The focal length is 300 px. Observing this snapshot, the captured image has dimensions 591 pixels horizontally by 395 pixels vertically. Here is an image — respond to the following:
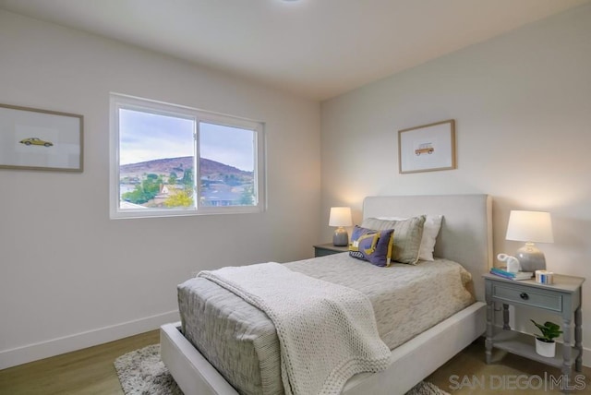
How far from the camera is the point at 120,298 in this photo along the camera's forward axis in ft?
8.66

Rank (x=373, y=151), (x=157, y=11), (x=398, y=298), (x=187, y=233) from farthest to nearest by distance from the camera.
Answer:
1. (x=373, y=151)
2. (x=187, y=233)
3. (x=157, y=11)
4. (x=398, y=298)

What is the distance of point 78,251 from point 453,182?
3403 mm

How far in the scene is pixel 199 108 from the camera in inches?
123

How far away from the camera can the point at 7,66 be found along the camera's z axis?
220cm

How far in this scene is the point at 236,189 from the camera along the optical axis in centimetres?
351

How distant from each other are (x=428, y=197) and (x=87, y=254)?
3112mm

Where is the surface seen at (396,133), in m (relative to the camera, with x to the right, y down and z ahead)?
(1.13, -0.72, 3.33)

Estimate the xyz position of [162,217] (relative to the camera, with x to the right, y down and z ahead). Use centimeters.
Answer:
(-129, 19, 288)

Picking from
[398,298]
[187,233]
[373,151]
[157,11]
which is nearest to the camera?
[398,298]

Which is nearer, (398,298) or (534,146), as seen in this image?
(398,298)

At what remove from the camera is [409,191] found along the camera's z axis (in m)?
3.21

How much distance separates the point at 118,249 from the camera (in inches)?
104

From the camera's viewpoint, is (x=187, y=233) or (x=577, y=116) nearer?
(x=577, y=116)

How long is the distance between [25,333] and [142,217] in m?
1.17

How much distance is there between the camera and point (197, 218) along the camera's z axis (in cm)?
309

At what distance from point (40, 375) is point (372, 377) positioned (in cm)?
228

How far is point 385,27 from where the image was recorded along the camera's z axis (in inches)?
95.0

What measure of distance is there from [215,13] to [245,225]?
2098mm

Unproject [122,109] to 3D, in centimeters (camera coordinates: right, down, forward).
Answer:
(-161, -82, 276)

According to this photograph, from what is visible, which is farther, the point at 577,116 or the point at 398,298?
the point at 577,116

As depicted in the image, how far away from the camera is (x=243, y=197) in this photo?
11.7ft

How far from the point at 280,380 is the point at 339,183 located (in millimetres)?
2964
